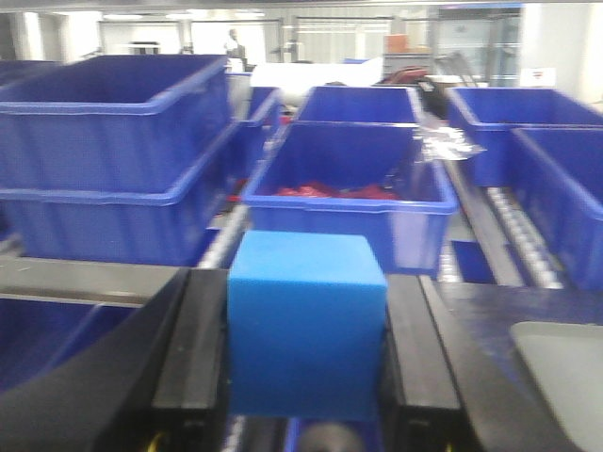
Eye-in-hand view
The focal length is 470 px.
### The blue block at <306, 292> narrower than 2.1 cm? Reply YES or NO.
NO

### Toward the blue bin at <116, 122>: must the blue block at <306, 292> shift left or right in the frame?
Left

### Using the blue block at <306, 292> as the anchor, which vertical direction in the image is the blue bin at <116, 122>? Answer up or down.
Up

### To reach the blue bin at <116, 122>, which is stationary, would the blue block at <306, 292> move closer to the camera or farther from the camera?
Farther

